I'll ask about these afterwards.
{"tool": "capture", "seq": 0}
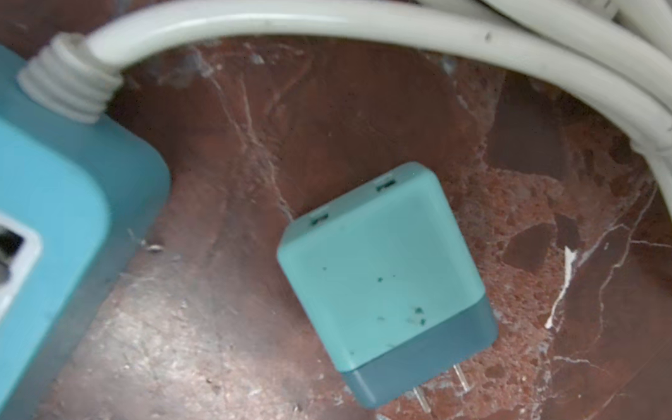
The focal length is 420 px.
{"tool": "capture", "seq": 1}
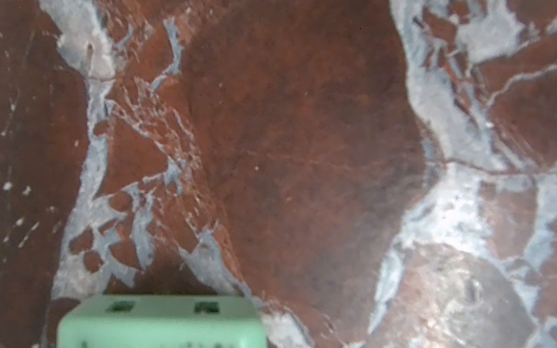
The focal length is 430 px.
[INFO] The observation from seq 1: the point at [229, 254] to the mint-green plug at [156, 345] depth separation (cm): 3
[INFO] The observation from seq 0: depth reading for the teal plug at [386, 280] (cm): 10
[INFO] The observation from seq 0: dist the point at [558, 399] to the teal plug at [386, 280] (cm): 9
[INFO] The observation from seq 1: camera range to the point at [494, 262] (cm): 11
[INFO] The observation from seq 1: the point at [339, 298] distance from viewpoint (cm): 11
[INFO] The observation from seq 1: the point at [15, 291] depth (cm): 10
